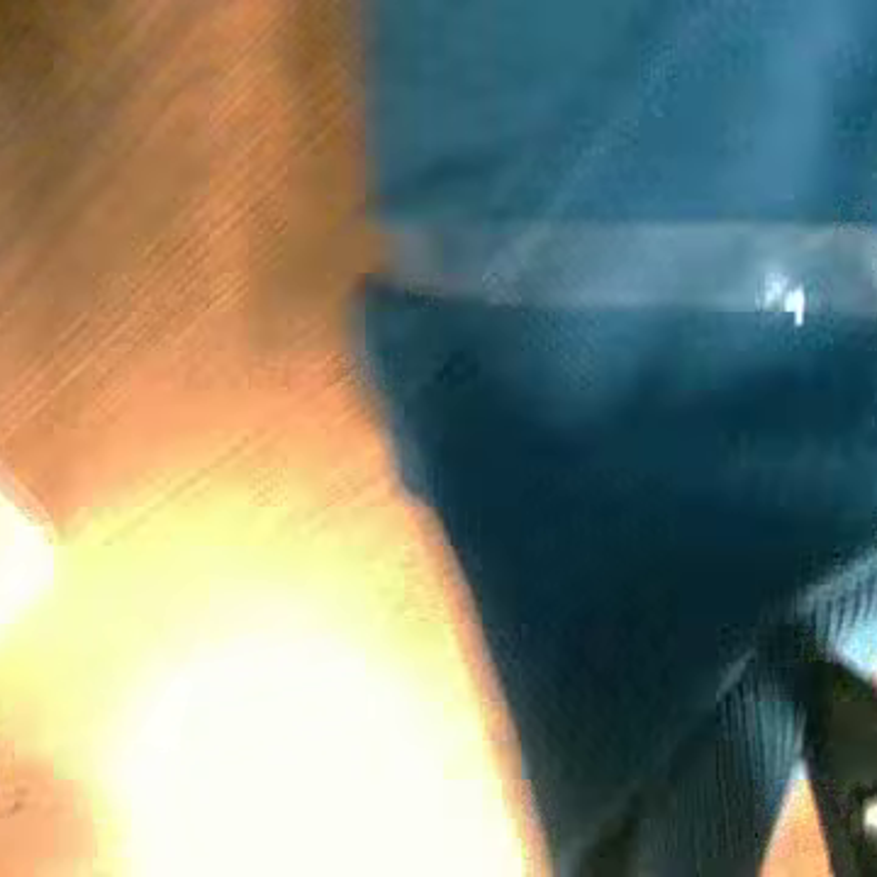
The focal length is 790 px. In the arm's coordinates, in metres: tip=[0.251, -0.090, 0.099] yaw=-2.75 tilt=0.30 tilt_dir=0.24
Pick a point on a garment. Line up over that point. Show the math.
Garment: at (600, 283)
Going straight down, the gripper lands at: (484, 439)
Gap right in the picture ≈ 0.022 m
Gap up in the picture ≈ 0.035 m
Picture right, in the arm's axes = (cos(yaw), sin(yaw)) = (cos(-2.75), sin(-2.75)) = (-0.924, -0.382)
Picture up, in the arm's axes = (-sin(yaw), cos(yaw)) = (0.382, -0.924)
Move = gap right × picture right + gap up × picture up = 0.022 × (-0.924, -0.382) + 0.035 × (0.382, -0.924) = (-0.007, -0.041) m
Target = tip + move = (0.251, -0.090) + (-0.007, -0.041) = (0.244, -0.131) m
Length of the move = √((-0.007)² + (-0.041)²) = 0.042 m
Lined up to begin with (within 0.02 m)? 0.042 ≥ 0.02, so no
